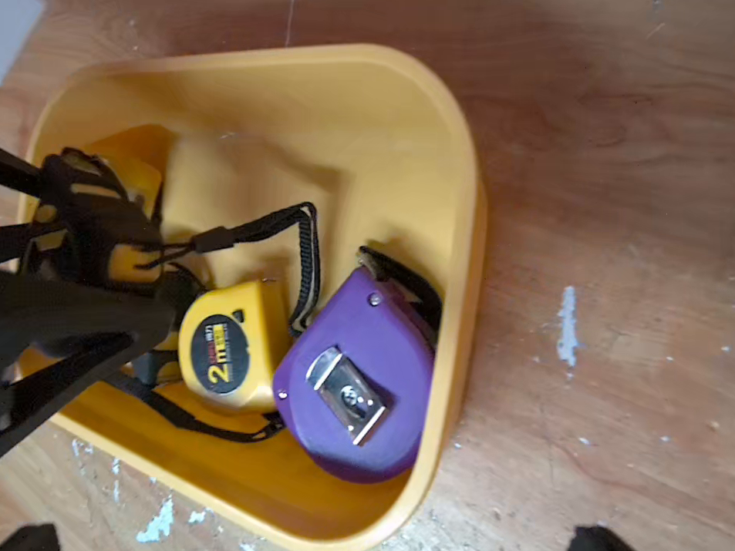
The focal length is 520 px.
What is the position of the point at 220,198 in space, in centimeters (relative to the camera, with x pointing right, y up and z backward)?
(-8.4, 4.1, -28.5)

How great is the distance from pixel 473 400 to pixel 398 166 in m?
0.101

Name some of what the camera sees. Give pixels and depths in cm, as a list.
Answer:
- black-yellow tape measure [90, 198]: 19.5 cm

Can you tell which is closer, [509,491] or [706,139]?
[706,139]

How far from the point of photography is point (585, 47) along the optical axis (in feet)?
0.683

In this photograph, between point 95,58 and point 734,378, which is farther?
point 95,58

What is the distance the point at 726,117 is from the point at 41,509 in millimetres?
437

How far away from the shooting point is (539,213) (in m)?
0.213

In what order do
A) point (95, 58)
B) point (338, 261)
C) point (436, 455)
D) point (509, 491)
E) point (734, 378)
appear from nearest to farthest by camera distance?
point (436, 455) → point (734, 378) → point (509, 491) → point (338, 261) → point (95, 58)

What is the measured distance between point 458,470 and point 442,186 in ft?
0.369

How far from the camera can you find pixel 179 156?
30.2 cm

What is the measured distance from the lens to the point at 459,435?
0.728 ft

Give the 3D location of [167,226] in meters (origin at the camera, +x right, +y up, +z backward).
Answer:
(-0.122, 0.028, -0.303)

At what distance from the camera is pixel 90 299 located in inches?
6.53

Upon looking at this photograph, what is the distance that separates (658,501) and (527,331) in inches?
2.66

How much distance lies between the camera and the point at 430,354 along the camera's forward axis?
20.1 centimetres

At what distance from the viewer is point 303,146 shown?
26.3 cm

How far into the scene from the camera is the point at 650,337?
19.4cm
